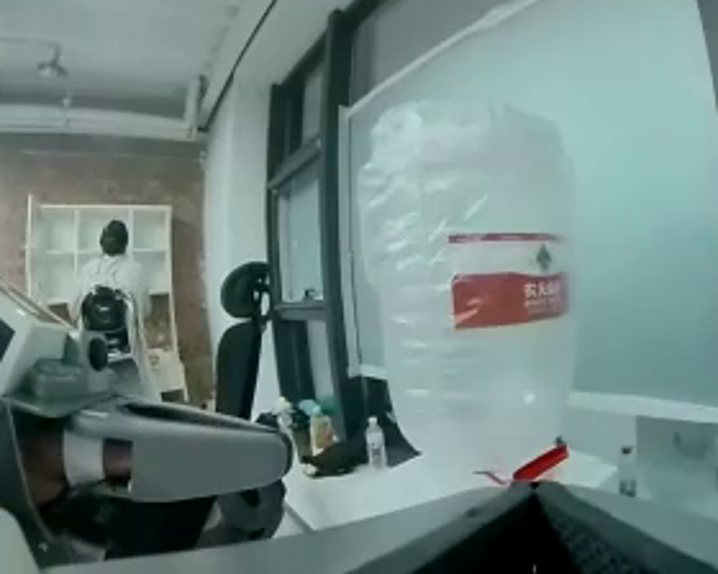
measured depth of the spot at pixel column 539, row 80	930 millimeters
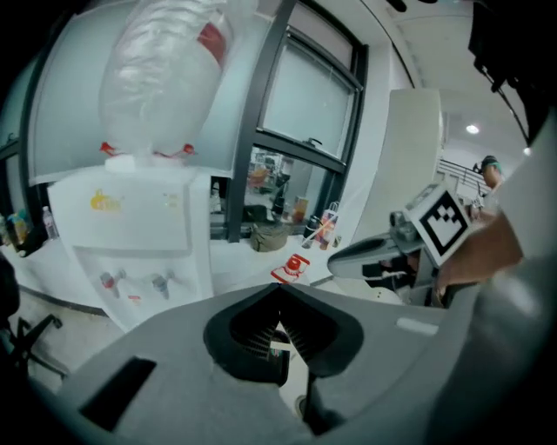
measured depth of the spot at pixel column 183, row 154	213 millimeters
